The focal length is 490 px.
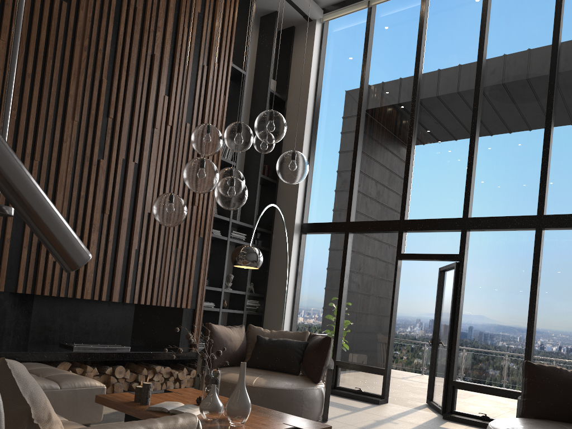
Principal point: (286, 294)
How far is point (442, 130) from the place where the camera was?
21.6 feet

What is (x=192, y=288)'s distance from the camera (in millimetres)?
6380

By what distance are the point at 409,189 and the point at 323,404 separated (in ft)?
10.9

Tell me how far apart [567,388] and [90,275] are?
474 centimetres

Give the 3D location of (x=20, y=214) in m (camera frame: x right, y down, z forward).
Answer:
(-0.23, -0.07, 0.43)

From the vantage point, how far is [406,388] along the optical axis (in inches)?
333

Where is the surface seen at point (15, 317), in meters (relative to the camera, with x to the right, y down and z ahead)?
(-2.69, 0.23, 4.86)

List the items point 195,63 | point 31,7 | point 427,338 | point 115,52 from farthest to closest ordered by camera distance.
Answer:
point 427,338 → point 195,63 → point 115,52 → point 31,7

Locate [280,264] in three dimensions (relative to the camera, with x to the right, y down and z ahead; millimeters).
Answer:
(-84, -467, 7715)

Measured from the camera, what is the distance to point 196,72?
6252mm

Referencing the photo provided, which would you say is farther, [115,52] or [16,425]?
[115,52]

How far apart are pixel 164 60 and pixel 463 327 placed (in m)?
4.90

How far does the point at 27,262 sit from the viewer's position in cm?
475

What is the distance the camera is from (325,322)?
7.42m

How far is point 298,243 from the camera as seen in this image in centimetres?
772

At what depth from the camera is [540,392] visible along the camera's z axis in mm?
4237

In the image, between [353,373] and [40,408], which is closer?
[40,408]

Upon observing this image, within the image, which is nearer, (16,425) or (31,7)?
(16,425)

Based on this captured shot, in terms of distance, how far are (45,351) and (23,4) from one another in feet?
16.2

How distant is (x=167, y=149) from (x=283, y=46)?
3422mm

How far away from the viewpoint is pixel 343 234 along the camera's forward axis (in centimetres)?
737

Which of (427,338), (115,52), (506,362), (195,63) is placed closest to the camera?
(115,52)

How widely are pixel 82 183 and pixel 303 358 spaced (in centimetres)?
300
